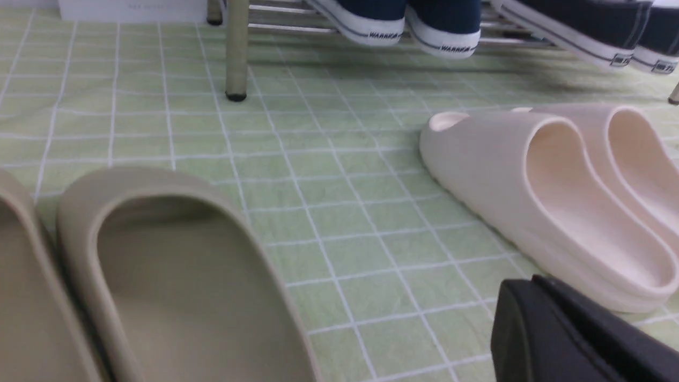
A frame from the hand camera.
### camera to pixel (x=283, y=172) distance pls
Depth: 0.422 m.

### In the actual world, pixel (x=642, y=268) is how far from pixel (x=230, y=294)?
Somewhere around 0.309 m.

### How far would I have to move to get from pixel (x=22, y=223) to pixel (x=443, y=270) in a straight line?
It's about 0.265 m.

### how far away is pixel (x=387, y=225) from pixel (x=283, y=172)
Approximately 0.104 m.

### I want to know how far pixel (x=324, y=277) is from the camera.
The depth is 0.331 m.

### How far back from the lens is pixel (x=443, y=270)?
That's 0.357 m.

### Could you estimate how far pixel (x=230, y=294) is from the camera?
It's 0.282 m away.

